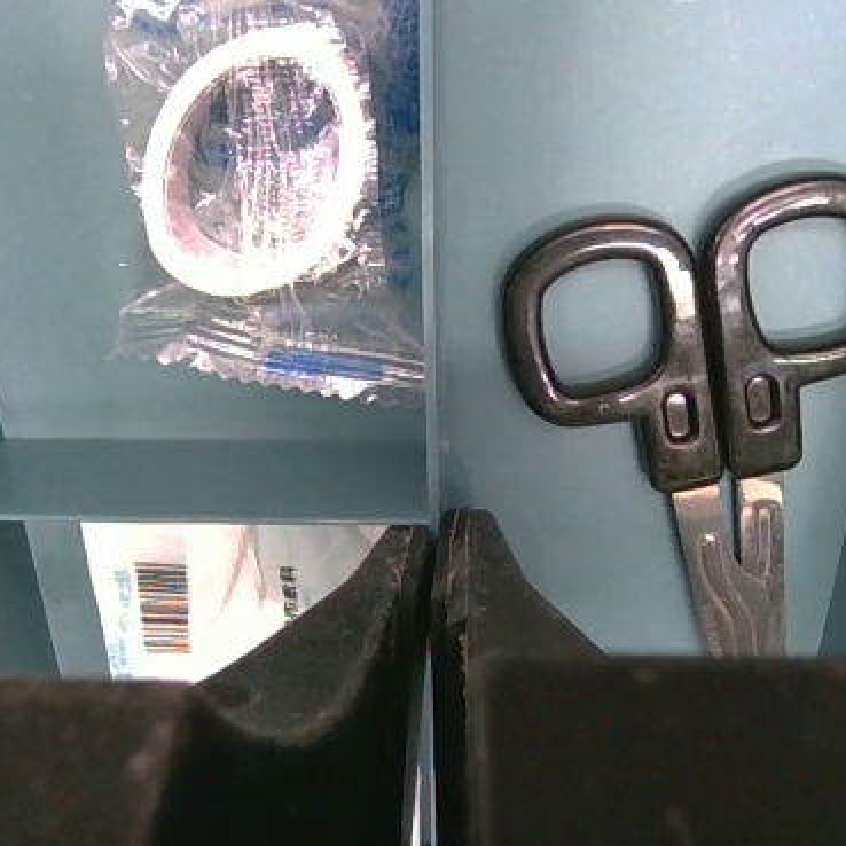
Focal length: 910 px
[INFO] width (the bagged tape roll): 3 centimeters.
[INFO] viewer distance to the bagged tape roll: 12 centimeters.
